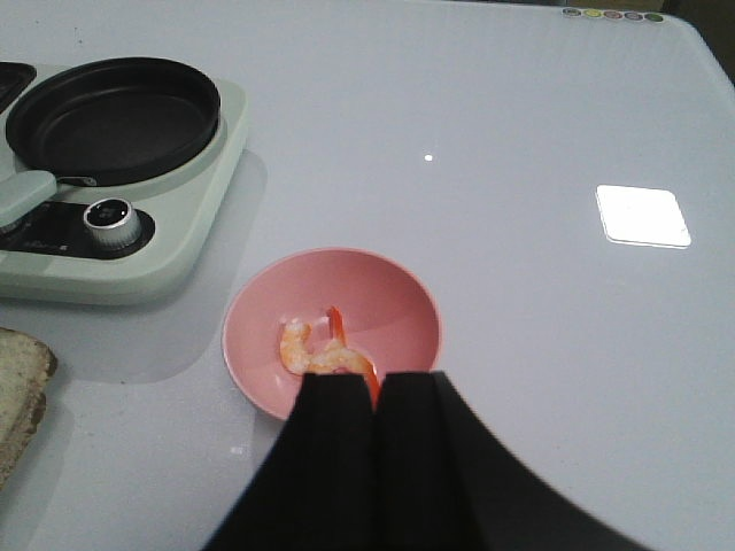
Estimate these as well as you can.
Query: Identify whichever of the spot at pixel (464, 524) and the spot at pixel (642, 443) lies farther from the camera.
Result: the spot at pixel (642, 443)
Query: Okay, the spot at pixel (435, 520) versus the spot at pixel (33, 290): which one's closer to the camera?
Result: the spot at pixel (435, 520)
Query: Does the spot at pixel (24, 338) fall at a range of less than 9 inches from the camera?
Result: no
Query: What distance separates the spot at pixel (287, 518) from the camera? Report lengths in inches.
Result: 2.8 inches
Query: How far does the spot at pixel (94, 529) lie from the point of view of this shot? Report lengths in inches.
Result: 12.7 inches
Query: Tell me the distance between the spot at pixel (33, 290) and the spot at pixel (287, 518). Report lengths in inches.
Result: 15.1 inches
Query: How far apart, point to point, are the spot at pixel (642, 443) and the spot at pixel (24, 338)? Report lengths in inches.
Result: 15.7 inches
